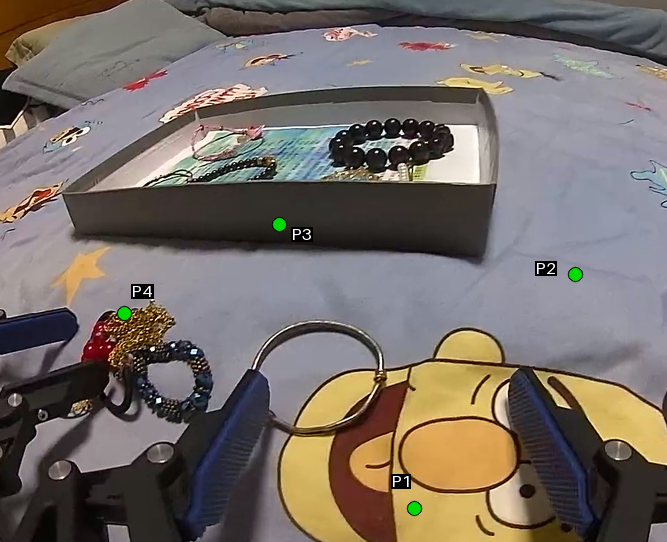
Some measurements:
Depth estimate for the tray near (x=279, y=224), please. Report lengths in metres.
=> 0.181 m
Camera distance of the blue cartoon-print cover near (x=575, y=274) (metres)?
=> 0.139 m
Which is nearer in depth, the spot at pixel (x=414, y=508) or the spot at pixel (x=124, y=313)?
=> The spot at pixel (x=414, y=508)
